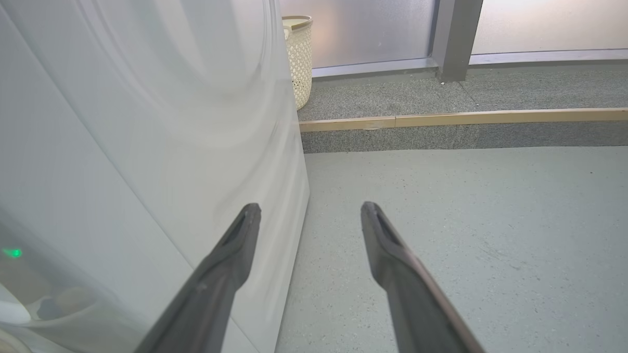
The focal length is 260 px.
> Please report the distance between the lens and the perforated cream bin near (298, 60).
30.0 inches.
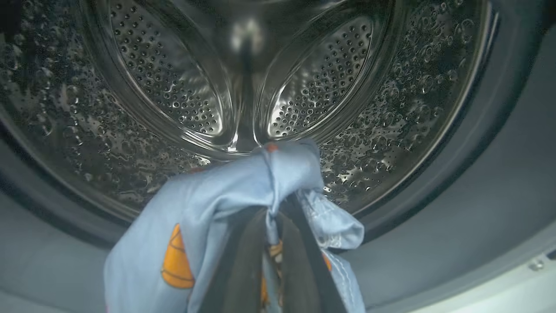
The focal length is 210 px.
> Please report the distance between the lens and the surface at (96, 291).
6.5 inches.
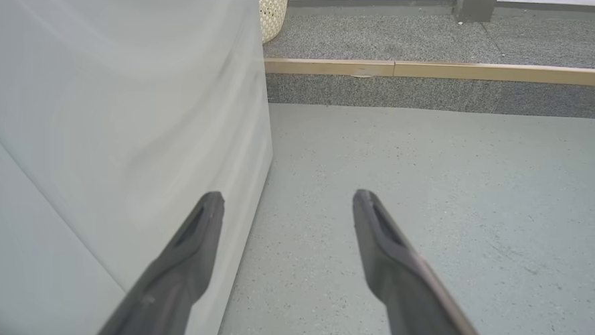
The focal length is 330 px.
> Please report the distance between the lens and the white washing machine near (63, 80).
6.5 inches.
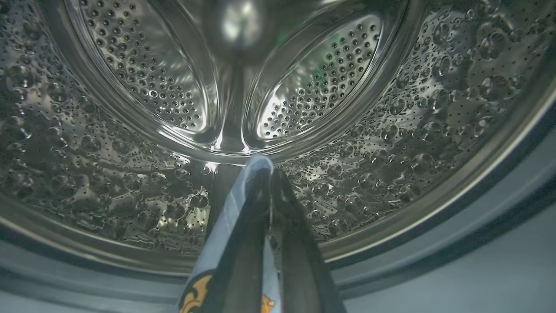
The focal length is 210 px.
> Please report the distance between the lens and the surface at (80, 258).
6.7 inches.
